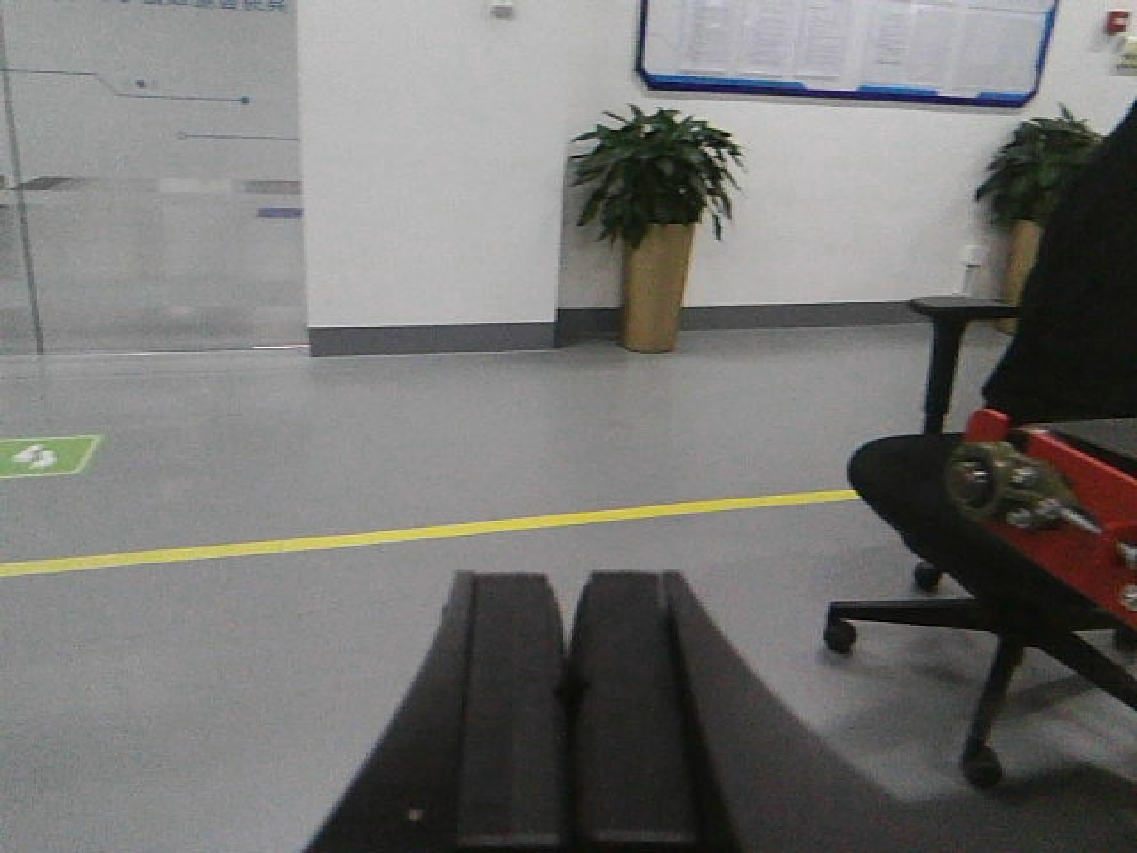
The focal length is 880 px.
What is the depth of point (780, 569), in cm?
199.1
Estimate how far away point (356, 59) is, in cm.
301.5
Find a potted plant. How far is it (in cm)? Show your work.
Location: (658, 169)
Endpoints: (621, 322), (667, 110)
Apparent size = √((667 - 621)² + (322 - 110)²) = 217 px
Actual size ≈ 84.8 cm
Depth = focal length · actual size / apparent size = 880 · 84.8 / 217 = 343.9 cm
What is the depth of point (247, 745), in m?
1.39
